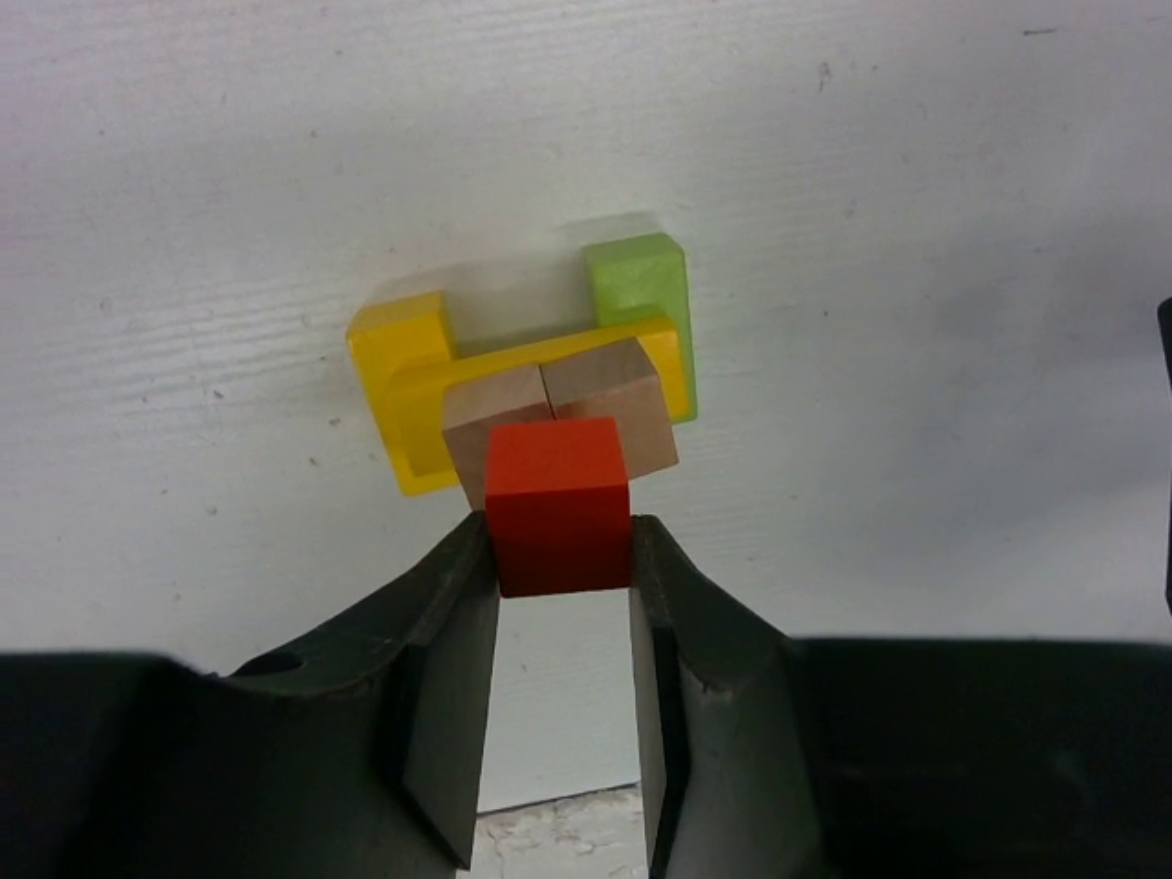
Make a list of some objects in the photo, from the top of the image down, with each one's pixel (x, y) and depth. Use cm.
1. green block: [640, 277], 18.7 cm
2. yellow block: [403, 354], 18.6 cm
3. brown wooden cube: [619, 381], 16.1 cm
4. brown wooden cube: [517, 394], 16.5 cm

